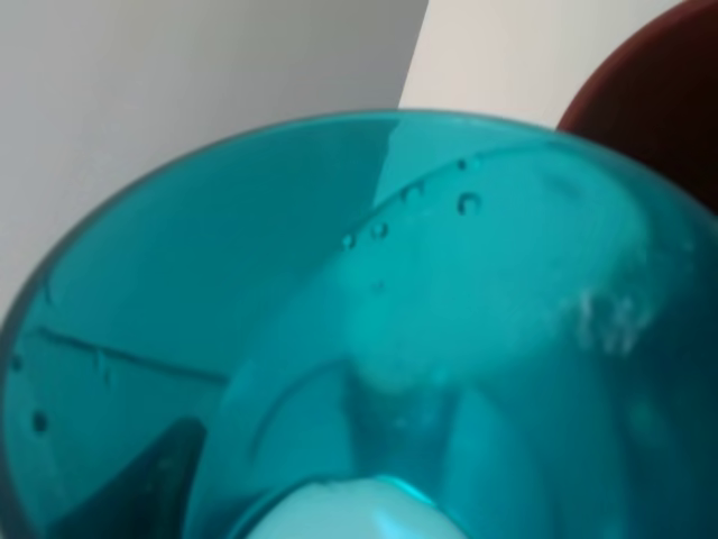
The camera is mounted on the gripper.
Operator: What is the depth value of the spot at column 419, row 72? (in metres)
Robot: 0.355m.
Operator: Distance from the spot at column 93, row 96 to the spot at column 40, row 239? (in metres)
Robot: 0.079m.
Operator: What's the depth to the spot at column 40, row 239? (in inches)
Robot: 13.9in.
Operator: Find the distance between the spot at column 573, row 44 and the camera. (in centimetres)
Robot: 29.5cm.
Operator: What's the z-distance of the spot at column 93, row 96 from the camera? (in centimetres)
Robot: 35.9cm.
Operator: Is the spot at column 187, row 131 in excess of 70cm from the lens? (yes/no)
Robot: No.
